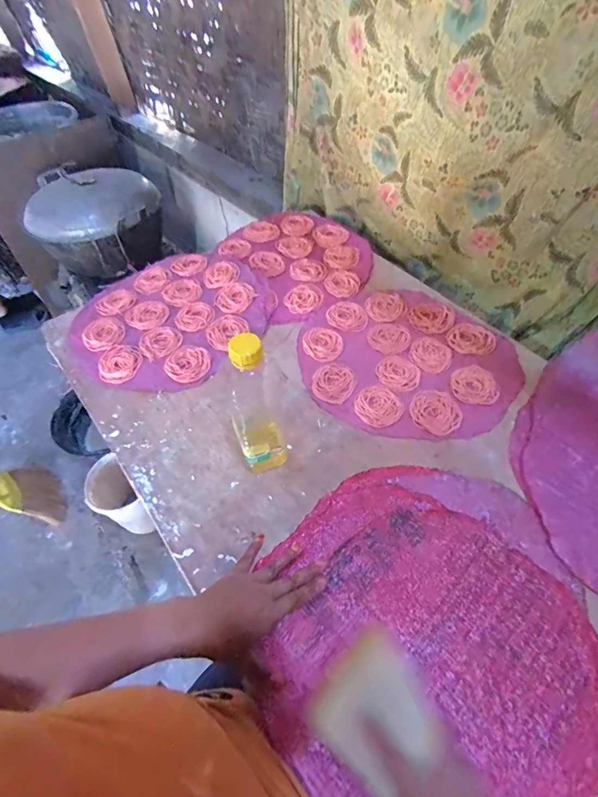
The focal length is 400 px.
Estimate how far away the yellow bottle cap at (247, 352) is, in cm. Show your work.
Edges: (245, 332), (245, 371)
True size ~ 4.1 cm
Size in pixels = 371 - 332 = 39 px
Depth = focal length * true size / size in pixels = 400 * 4.1 / 39 = 42.1 cm
